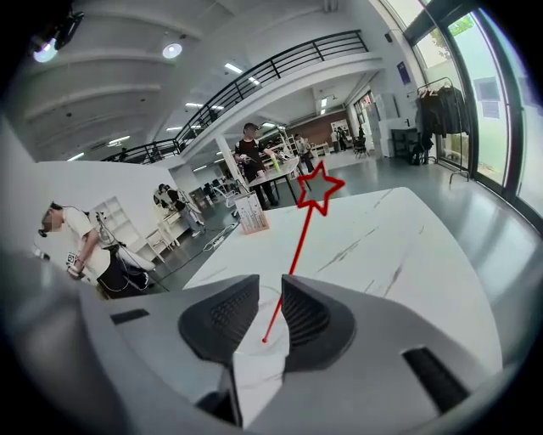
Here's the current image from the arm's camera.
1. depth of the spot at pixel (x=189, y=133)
4487 millimeters or so.
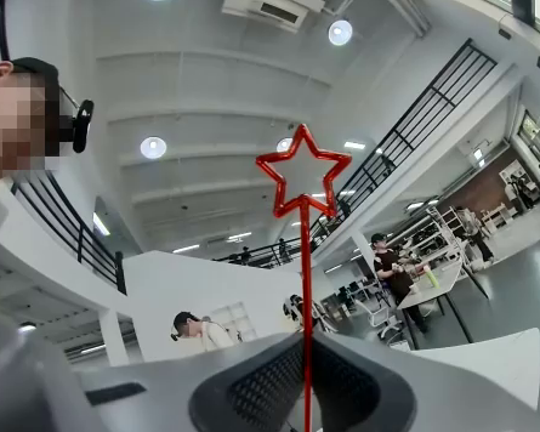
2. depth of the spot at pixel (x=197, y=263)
4138 millimeters or so.
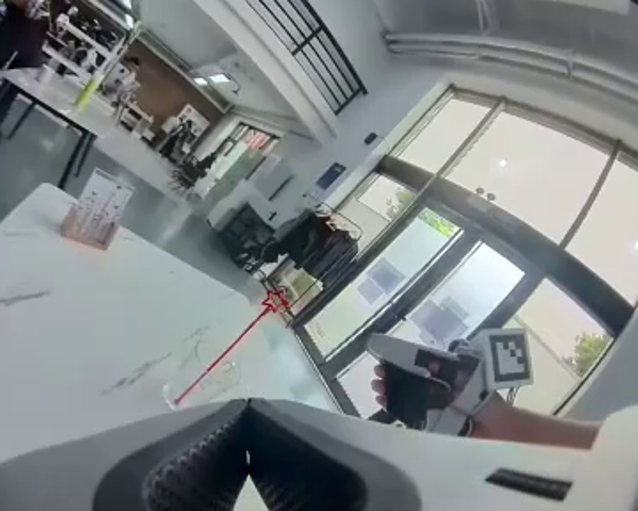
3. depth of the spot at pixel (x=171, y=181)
4332 millimeters or so.
